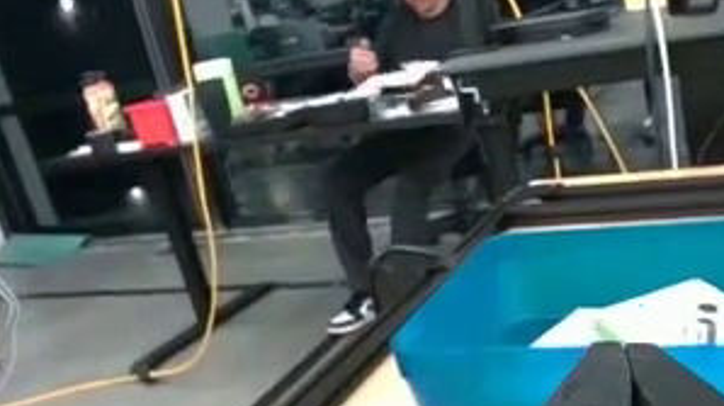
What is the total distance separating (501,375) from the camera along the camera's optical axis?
1.335 feet

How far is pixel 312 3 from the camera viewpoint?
12.260 feet

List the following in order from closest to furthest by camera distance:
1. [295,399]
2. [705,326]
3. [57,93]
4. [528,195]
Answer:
1. [705,326]
2. [295,399]
3. [528,195]
4. [57,93]

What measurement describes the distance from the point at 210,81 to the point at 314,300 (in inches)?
39.48

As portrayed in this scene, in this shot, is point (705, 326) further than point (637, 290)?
No

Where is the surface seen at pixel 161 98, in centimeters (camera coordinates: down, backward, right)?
(-29.2, -241.3, -54.7)

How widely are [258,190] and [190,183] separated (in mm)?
1223

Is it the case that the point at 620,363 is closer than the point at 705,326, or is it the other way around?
the point at 620,363

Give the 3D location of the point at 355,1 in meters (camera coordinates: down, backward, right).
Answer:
(-0.896, -3.639, -0.008)

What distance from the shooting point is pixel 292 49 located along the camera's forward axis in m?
3.82

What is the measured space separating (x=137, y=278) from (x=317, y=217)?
840 mm

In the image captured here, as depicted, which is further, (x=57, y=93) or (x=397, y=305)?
(x=57, y=93)

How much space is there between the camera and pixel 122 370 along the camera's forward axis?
2.79m

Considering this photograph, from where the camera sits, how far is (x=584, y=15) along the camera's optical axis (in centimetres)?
112.4

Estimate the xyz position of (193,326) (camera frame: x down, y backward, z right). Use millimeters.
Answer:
(438, -2918, -571)

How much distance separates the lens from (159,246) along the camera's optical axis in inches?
164.89

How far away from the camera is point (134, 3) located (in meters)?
3.89

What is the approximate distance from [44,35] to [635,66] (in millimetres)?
3707

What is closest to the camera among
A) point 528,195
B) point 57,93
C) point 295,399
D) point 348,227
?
point 295,399

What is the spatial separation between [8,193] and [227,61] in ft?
8.42

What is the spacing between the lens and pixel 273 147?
89.11 inches

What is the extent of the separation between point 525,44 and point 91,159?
1.72 m

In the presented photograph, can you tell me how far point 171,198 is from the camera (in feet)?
9.29
